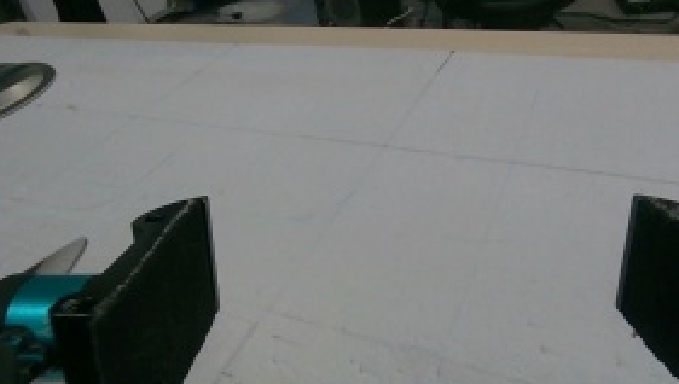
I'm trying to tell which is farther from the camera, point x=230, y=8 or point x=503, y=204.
point x=230, y=8
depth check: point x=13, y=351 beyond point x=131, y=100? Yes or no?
no
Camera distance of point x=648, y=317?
3.5 inches
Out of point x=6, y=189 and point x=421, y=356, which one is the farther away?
point x=6, y=189
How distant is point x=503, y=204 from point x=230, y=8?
111.3 inches
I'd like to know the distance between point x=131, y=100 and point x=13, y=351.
15.2 inches
